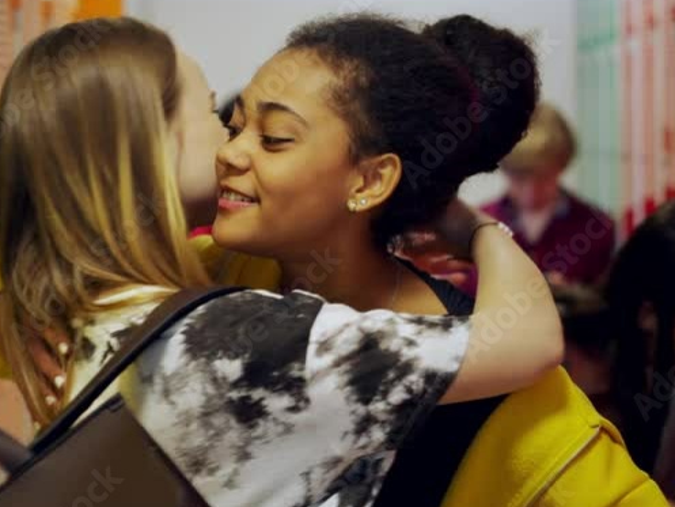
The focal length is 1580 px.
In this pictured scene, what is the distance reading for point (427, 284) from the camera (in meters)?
1.89

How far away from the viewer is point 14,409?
4022 mm

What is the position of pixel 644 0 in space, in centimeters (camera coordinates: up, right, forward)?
(86, 104, 534)

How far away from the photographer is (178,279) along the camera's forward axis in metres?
1.68

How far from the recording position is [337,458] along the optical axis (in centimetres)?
157

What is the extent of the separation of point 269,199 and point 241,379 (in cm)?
29

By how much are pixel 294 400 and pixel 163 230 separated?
260 mm

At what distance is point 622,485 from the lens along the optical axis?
168 cm

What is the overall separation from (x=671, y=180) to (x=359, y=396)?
372 centimetres

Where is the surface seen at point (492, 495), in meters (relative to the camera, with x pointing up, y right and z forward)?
(-0.26, 0.17, 1.69)

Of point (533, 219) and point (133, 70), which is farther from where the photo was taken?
point (533, 219)

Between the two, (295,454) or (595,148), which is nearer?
(295,454)

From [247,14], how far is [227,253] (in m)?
4.75

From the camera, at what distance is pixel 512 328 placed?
1.62m

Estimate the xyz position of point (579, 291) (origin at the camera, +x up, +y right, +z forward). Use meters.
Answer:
(-0.08, 0.50, 3.25)

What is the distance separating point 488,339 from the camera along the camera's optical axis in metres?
1.58

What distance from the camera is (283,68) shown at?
180cm

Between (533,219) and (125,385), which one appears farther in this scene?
(533,219)

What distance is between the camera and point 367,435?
154 cm

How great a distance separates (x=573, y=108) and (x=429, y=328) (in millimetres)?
5432

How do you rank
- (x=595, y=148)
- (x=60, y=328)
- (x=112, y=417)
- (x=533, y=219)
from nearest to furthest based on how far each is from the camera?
(x=112, y=417) → (x=60, y=328) → (x=533, y=219) → (x=595, y=148)

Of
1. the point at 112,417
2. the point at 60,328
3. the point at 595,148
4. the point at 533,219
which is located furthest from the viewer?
the point at 595,148

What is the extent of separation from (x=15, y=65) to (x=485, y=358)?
59 cm
